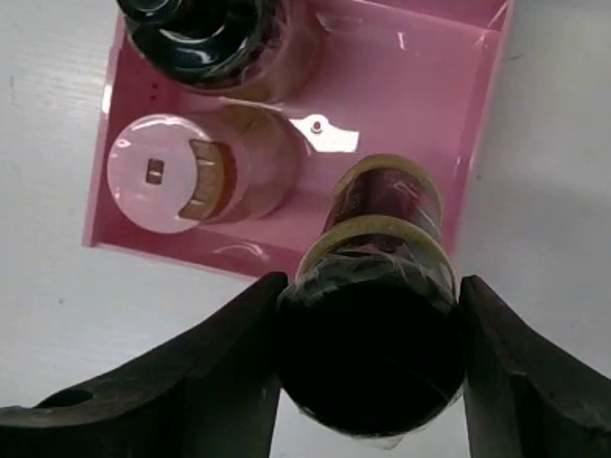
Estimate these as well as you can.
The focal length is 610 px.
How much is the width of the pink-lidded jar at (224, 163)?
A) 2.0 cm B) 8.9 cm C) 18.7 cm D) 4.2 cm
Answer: D
